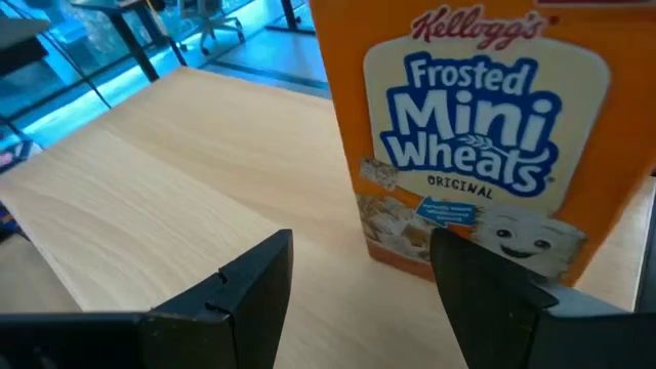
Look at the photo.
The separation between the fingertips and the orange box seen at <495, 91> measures 60 mm.
